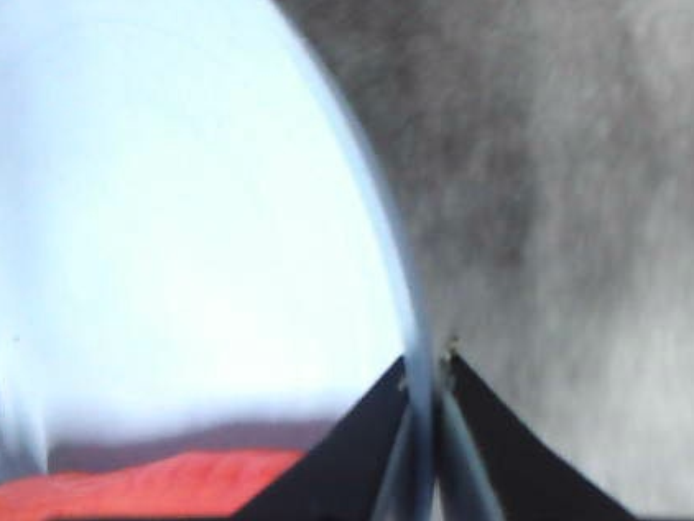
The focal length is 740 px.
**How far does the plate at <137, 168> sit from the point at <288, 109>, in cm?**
4.7cm or so.

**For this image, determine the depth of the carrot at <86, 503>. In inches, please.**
7.2in from the camera.

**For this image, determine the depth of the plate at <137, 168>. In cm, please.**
The plate at <137, 168> sits about 18.0cm away.

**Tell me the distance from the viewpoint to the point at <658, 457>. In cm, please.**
16.4cm, roughly.

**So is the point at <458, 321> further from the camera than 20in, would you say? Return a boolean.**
False

